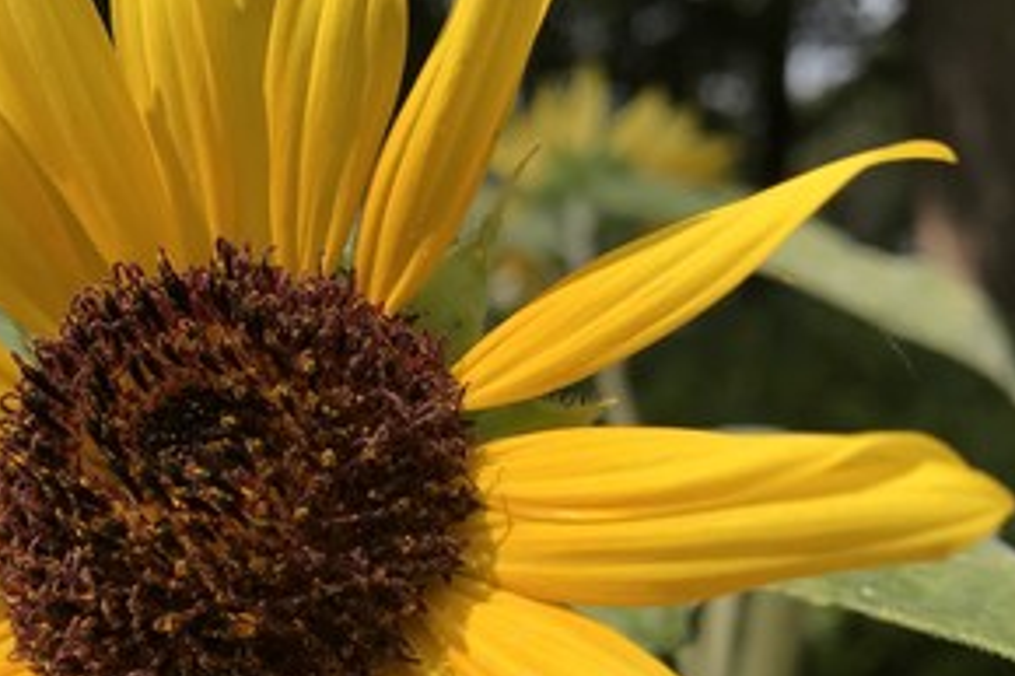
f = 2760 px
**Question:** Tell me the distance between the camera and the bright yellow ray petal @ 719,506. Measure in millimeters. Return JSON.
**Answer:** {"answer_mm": 249}

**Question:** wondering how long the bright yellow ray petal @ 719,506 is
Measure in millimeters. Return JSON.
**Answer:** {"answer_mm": 48}

